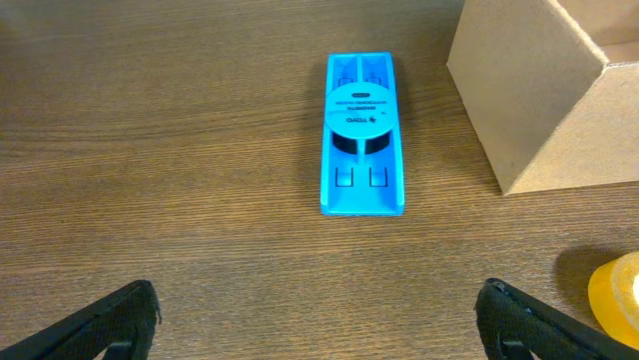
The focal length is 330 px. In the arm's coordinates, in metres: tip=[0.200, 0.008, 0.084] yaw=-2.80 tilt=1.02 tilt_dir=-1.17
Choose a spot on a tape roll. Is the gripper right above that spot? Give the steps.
Tape roll: at (613, 286)
Spot straight below the gripper: (335, 336)
Error right in the picture ≈ 0.141 m
Error up in the picture ≈ 0.021 m
Picture right, in the arm's axes = (cos(yaw), sin(yaw)) = (cos(-2.80), sin(-2.80)) = (-0.942, -0.335)
Picture up, in the arm's axes = (-sin(yaw), cos(yaw)) = (0.335, -0.942)
Move = error right * picture right + error up * picture up = 0.141 * (-0.942, -0.335) + 0.021 * (0.335, -0.942) = (-0.126, -0.067) m
Target = tip + move = (0.200, 0.008) + (-0.126, -0.067) = (0.074, -0.059) m
Length of the move = sqrt((-0.126)^2 + (-0.067)^2) = 0.143 m
Lined up (within 0.02 m)? 0.143 >= 0.02, so no
